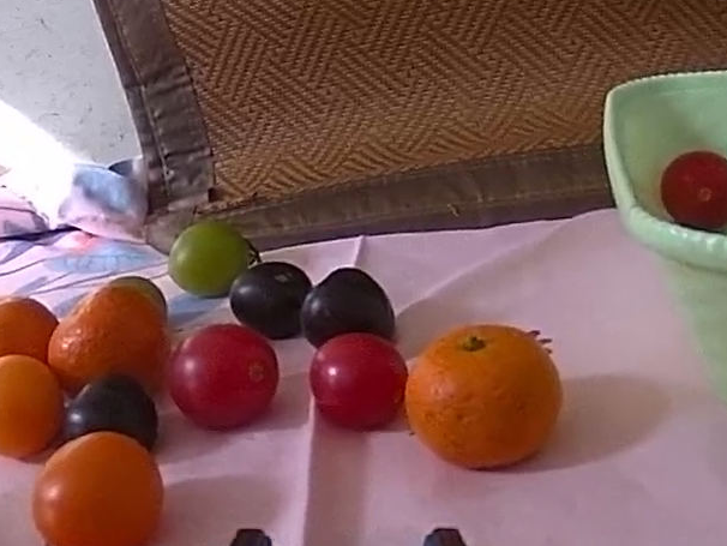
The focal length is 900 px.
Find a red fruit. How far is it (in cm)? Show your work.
Pixel: (224, 373)
Edge pixels: (167, 376), (278, 376)
Size in pixels = 278 - 167 = 111 px
Real size ≈ 3.1 cm
Depth = focal length × real size / size in pixels = 900 × 3.1 / 111 = 25.1 cm
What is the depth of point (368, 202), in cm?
37.4
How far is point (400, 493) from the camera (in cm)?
20.8
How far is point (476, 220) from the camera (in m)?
0.361
